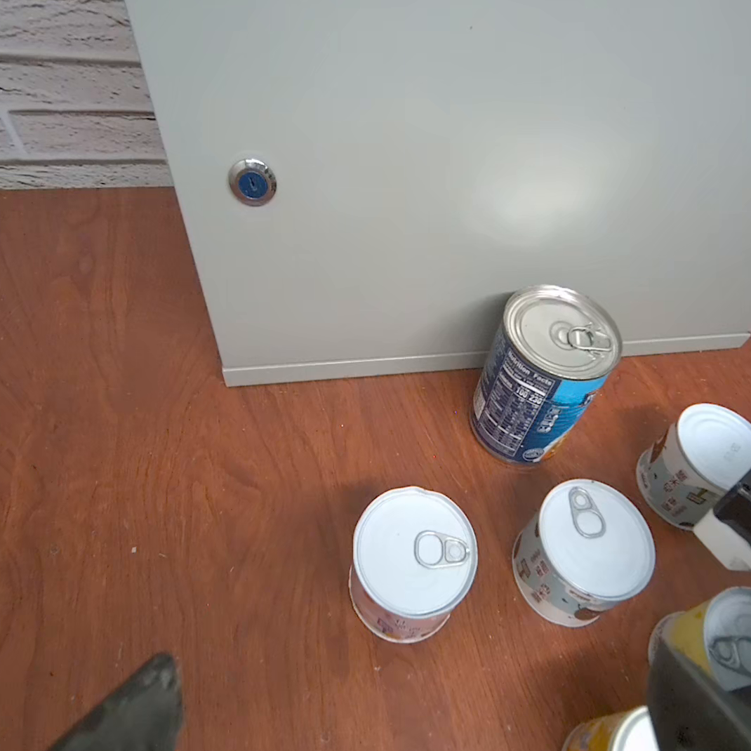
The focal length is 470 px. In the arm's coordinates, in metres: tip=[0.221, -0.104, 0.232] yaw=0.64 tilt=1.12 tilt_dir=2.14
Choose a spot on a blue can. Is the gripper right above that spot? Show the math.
Blue can: at (544, 371)
Where the gripper would land: (355, 750)
Offset right in the image ≈ 0.106 m
Offset up in the image ≈ 0.186 m
Image right, in the arm's axes = (cos(yaw), sin(yaw)) = (cos(0.64), sin(0.64)) = (0.802, 0.597)
Image up, in the arm's axes = (-sin(yaw), cos(yaw)) = (-0.597, 0.802)
Move = offset right × image right + offset up × image up = 0.106 × (0.802, 0.597) + 0.186 × (-0.597, 0.802) = (-0.026, 0.212) m
Target = tip + move = (0.221, -0.104) + (-0.026, 0.212) = (0.195, 0.108) m
Distance to move = √((-0.026)² + 0.212²) = 0.214 m
Lined up (within 0.02 m)? 0.214 ≥ 0.02, so no
